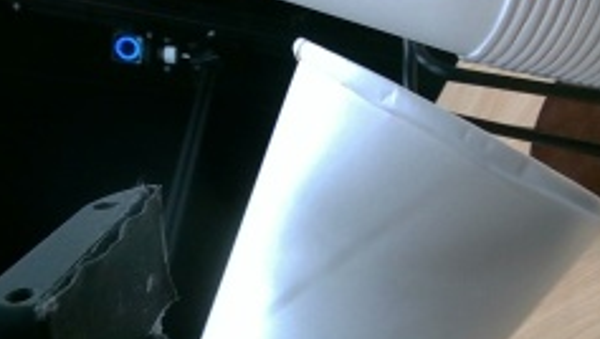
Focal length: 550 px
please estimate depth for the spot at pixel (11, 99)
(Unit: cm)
143.1 centimetres
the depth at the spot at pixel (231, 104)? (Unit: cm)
141.2 centimetres
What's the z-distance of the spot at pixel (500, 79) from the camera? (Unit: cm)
23.6 centimetres
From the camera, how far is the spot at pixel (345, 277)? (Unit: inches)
4.0 inches
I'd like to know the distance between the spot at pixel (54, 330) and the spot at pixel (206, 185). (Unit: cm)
127.7 centimetres
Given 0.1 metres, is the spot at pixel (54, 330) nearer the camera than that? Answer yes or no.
Yes
